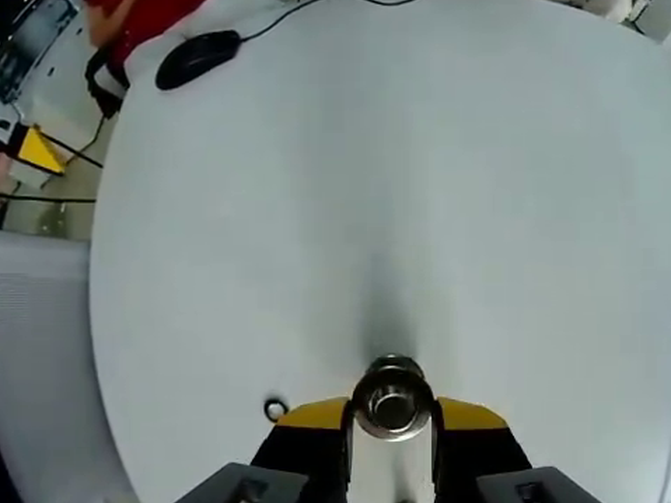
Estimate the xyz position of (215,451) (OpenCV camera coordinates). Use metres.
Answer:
(-0.101, 0.152, 0.180)

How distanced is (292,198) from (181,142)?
0.477 feet

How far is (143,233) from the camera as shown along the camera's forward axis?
23.5 centimetres

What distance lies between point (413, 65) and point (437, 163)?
10.9cm

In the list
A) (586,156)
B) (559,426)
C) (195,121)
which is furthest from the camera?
(195,121)

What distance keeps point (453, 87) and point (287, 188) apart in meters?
0.161

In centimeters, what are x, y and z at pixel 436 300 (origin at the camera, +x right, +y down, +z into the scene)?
(6.3, 3.1, 17.7)

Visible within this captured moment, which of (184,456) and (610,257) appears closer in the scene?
(610,257)

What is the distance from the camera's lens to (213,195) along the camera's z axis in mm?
226

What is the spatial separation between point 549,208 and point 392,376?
0.167 m

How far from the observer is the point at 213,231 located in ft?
0.715

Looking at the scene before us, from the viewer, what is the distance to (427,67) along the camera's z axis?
22.1 cm

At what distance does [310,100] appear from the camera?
0.231 m

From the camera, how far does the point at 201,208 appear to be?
0.740 feet

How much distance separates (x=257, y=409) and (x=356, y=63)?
29.4 cm

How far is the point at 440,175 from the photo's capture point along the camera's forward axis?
19.5 cm

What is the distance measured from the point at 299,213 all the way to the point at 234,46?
0.751ft

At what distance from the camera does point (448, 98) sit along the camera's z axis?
0.209 m

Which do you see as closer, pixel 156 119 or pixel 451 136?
pixel 451 136

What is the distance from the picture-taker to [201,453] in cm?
18.2

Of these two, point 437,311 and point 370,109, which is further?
point 370,109

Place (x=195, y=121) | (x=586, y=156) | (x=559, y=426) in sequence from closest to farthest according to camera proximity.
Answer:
(x=559, y=426) < (x=586, y=156) < (x=195, y=121)

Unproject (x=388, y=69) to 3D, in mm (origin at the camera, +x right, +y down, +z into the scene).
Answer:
(41, -163, 226)
